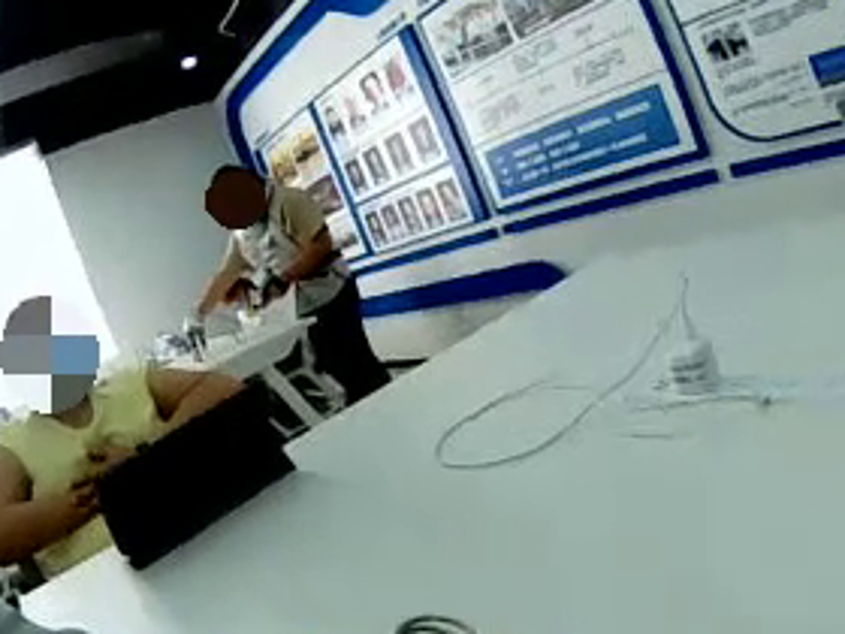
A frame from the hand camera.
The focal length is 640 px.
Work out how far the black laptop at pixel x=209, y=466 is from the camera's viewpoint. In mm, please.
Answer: 654 mm
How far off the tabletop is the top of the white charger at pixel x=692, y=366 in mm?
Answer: 40 mm
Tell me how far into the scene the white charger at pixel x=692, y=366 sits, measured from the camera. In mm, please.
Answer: 499 mm
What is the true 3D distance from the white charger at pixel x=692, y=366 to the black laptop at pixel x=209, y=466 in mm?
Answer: 498 mm
